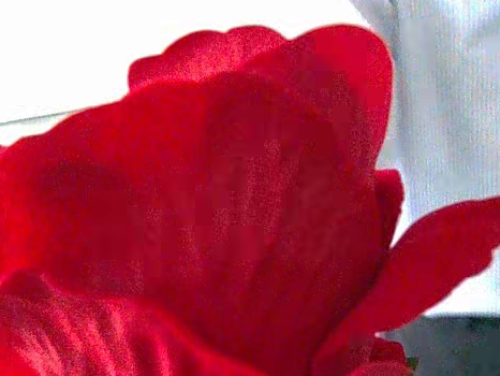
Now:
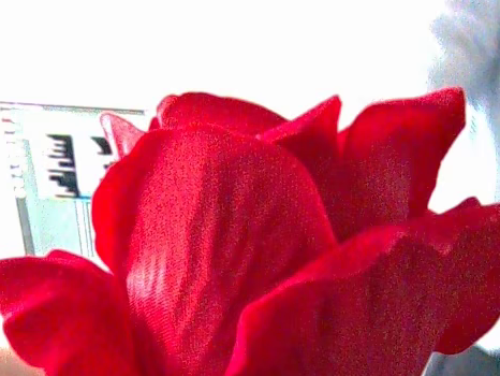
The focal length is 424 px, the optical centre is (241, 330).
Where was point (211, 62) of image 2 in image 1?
[152, 40]
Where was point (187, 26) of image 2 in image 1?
[118, 7]
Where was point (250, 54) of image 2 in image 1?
[188, 22]
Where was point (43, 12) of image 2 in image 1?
out of view
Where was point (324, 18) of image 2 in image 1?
out of view
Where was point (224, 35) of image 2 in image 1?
[158, 8]
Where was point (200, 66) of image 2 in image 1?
[141, 46]
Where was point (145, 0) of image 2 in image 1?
out of view
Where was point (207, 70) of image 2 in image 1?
[149, 49]
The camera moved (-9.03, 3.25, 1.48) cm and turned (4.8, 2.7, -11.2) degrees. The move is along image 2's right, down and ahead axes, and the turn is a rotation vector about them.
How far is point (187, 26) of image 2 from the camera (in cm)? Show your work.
Match in image 1: (118, 7)
Lens distortion: too large to triangulate
Depth by eye ≈ 156.8 cm
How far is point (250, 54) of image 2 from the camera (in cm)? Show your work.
Match in image 1: (188, 22)
Lens distortion: small
Without the rotation = (188, 22) rotated by (-4.8, -2.7, 11.2) degrees = (226, 66)
Shift in x = 226 - 250 = -24 px
Pixels from centre = 226 - 241 = -15 px
Depth = (focal length × move right - pixels from centre × move ahead) / shift = (424 × (-9.03) - (-15) × 1.48) / (-24) = (-3828.72 - (-22.2)) / (-24) = -3806.52 / (-24) = 158.6 cm
